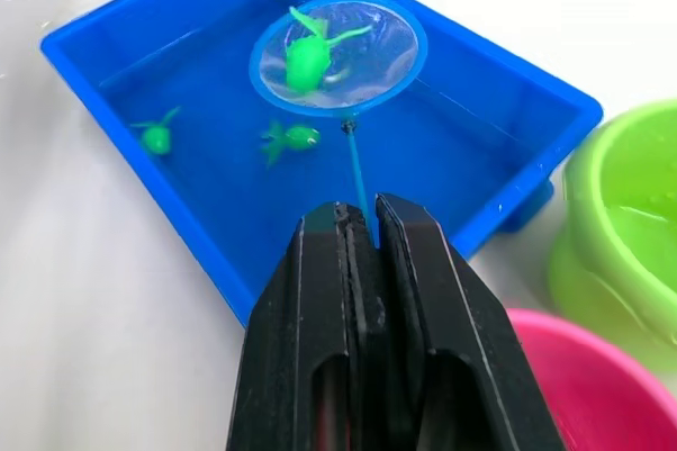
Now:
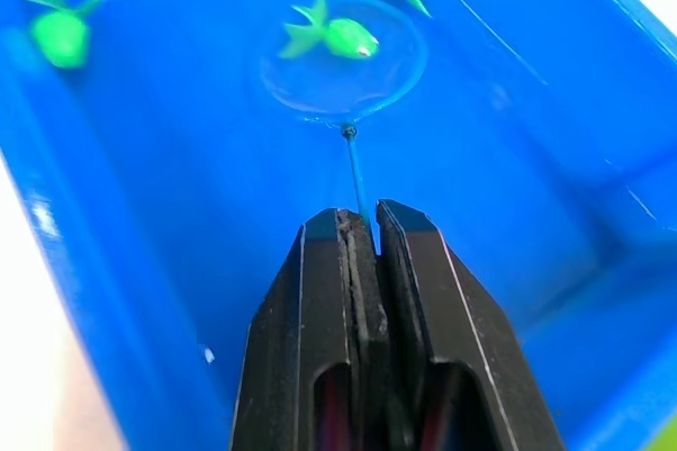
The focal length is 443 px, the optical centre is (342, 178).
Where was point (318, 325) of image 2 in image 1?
on the gripper
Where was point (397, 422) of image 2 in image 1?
on the gripper
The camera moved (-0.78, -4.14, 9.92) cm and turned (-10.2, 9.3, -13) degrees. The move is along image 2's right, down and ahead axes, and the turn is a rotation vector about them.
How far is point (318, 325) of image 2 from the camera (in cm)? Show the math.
In image 1: it moves with the camera, so can't triangulate
Depth ≈ 5.9 cm
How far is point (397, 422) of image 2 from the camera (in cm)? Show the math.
In image 1: it moves with the camera, so can't triangulate
Depth ≈ 6.3 cm
